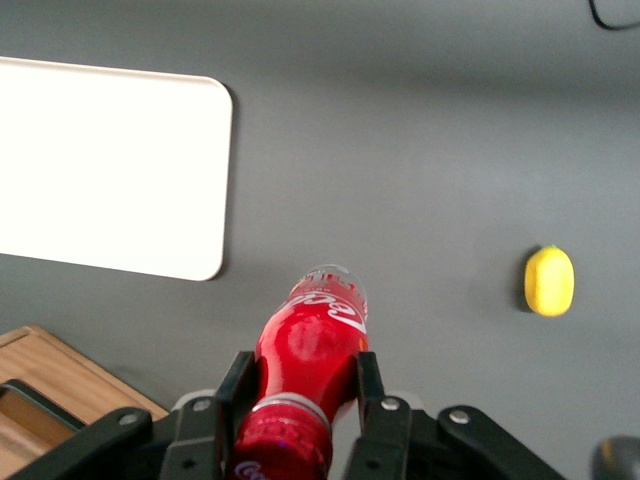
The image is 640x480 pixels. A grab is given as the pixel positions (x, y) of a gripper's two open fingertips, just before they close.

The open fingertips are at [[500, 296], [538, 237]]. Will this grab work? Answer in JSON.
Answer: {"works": false, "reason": "slips"}

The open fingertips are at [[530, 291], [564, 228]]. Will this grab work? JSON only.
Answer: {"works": false, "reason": "finger_hits_object"}

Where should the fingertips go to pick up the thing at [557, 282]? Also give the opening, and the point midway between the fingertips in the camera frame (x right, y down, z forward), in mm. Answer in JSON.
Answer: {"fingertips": [[526, 309], [562, 248]], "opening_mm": 90, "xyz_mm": [284, 50, 494]}

